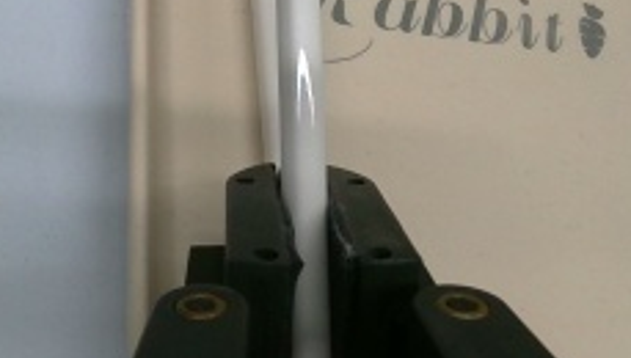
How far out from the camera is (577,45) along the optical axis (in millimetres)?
170

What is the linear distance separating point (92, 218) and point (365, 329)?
5.6cm

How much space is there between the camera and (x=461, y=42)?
154 millimetres

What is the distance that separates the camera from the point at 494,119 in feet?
0.484

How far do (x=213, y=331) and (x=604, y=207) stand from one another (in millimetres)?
115

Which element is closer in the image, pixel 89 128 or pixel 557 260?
pixel 89 128

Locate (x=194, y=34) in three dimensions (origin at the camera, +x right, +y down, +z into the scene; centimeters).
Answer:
(-2.6, -3.0, 12.5)

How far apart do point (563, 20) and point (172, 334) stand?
0.485 ft

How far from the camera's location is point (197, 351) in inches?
2.46

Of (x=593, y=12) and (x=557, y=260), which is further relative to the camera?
(x=593, y=12)

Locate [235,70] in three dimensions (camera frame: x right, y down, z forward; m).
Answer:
(-0.017, -0.023, 0.126)

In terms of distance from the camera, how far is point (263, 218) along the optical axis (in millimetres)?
88

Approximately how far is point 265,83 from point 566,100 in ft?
0.265

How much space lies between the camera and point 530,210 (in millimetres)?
139

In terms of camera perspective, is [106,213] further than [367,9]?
No

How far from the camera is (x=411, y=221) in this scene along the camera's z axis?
127 millimetres

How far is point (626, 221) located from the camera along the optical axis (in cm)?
14.9
